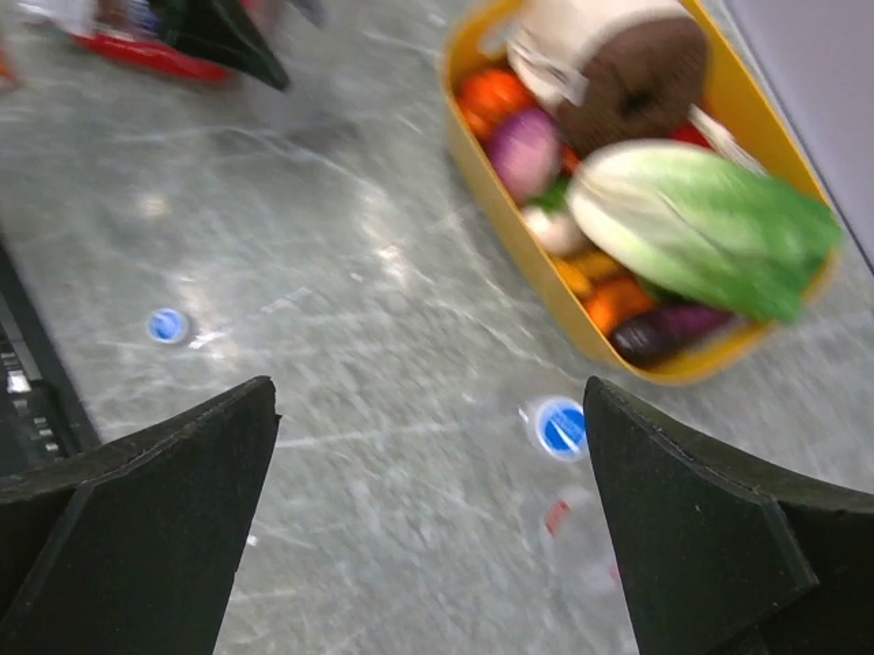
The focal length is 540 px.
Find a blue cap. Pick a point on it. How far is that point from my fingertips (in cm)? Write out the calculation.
Where the fingertips would meet: pixel (427, 391), depth: about 14.9 cm
Blue cap: pixel (168, 324), depth: about 45.3 cm
Ahead = object depth - fingertip depth = 45.3 - 14.9 = 30.4 cm
Right of the fingertips: about -23.1 cm
Down from the fingertips: about -1.9 cm
Total distance = sqrt(ahead^2 + right^2 + down^2) = sqrt(30.4^2 + (-23.1)^2 + (-1.9)^2) = 38.2 cm
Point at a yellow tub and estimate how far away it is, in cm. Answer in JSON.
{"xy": [735, 101], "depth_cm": 41.2}
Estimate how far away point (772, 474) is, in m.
0.082
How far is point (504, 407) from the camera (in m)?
0.485
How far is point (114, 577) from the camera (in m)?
0.079
